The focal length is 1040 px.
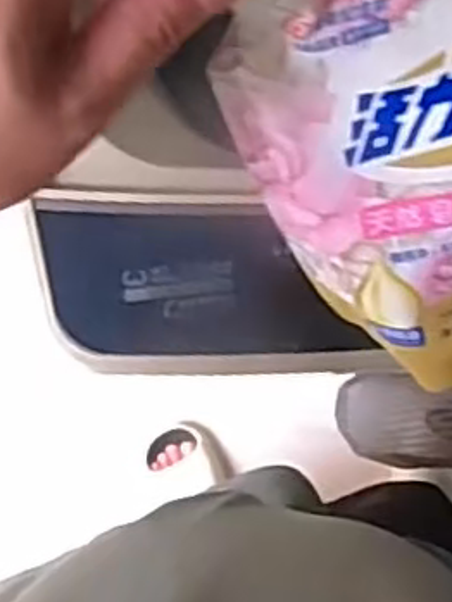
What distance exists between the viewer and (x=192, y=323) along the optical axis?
0.561 meters

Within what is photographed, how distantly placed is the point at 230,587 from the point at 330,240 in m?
0.130

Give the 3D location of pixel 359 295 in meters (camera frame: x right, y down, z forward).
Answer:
(0.051, -0.002, 0.398)

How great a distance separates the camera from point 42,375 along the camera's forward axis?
136.6 centimetres

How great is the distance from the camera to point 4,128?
28.2 centimetres

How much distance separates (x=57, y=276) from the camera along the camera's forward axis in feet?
1.804

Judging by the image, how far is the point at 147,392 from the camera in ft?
4.485

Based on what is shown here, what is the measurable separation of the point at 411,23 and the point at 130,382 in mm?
1062

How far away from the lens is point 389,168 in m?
0.364

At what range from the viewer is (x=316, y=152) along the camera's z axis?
1.188 feet

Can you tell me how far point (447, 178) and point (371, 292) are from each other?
54mm

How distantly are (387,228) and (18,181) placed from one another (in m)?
0.139

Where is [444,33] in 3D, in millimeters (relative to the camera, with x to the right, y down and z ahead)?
(69, -84, 336)

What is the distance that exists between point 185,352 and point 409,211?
0.218 metres

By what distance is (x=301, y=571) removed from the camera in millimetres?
374

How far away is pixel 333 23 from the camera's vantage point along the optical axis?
0.332 m

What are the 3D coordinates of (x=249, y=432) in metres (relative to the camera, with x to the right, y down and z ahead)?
(0.030, 0.169, 1.340)
